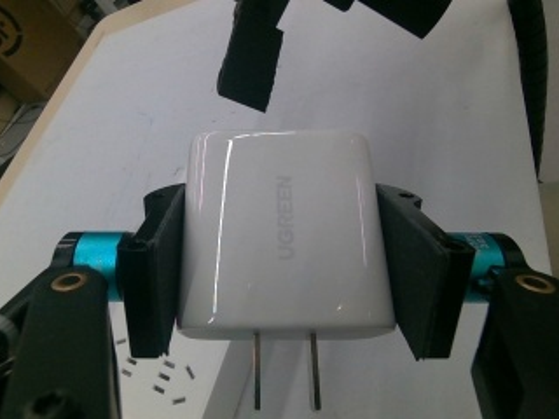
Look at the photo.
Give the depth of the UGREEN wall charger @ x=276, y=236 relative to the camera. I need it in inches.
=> ~3.1 in.
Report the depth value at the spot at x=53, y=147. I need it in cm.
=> ~43.8 cm.
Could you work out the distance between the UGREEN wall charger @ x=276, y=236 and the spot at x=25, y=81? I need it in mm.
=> ~2781 mm.
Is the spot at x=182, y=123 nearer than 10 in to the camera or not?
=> No.
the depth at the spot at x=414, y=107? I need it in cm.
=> ~26.0 cm.
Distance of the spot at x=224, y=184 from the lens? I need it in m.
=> ~0.083 m.
